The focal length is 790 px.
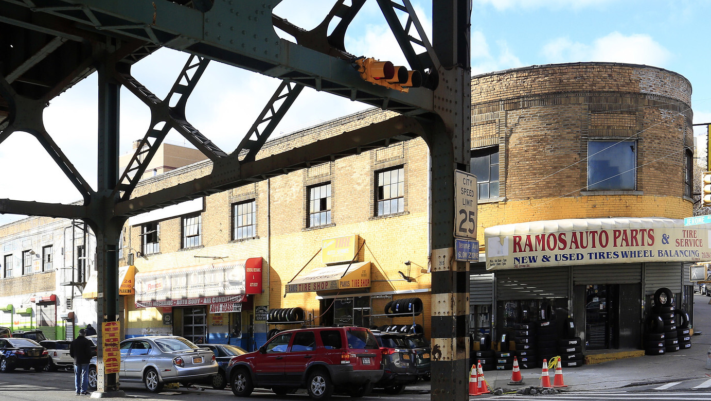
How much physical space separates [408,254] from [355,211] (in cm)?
337

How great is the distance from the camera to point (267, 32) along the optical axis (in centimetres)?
924

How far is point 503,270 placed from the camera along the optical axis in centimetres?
2620

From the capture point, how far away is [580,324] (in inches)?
1020

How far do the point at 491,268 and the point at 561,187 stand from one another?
353cm

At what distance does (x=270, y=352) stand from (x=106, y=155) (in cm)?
631

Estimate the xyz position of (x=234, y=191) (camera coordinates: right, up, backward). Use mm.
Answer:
(-5500, 427, -35992)

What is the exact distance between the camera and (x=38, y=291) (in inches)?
2101

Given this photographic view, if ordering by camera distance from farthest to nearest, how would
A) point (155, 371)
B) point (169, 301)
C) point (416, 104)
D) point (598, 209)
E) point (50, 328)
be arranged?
point (50, 328) > point (169, 301) > point (598, 209) > point (155, 371) > point (416, 104)

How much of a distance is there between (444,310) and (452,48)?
3872mm

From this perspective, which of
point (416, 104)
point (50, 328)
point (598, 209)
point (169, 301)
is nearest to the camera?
point (416, 104)

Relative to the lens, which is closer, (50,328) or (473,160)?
(473,160)

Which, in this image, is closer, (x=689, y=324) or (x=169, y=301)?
(x=689, y=324)

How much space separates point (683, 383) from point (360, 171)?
14.3m

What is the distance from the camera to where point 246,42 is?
29.5ft

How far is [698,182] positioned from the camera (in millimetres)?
41623

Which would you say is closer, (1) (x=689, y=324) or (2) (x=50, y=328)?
(1) (x=689, y=324)

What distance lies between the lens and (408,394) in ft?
65.8

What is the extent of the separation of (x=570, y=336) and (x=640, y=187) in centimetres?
554

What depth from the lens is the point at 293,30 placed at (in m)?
12.3

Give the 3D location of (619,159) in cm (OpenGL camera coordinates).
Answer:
(871, 136, -2582)

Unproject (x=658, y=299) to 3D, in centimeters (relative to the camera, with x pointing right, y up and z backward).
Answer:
(1029, -335, -2662)

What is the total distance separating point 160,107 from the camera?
16.8 metres
